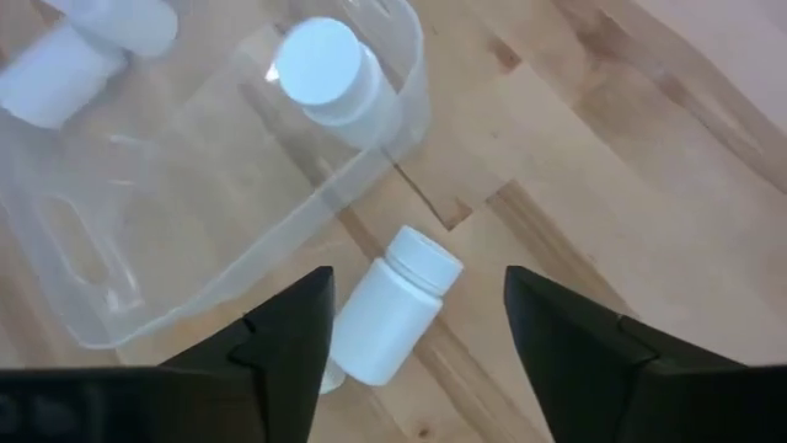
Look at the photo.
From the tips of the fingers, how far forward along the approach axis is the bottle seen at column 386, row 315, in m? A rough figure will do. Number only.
0.06
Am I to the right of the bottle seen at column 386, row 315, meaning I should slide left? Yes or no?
Yes
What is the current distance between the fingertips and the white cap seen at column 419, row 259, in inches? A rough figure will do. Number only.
3
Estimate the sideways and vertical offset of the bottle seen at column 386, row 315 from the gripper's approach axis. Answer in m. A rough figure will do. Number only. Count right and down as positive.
(-0.01, 0.05)
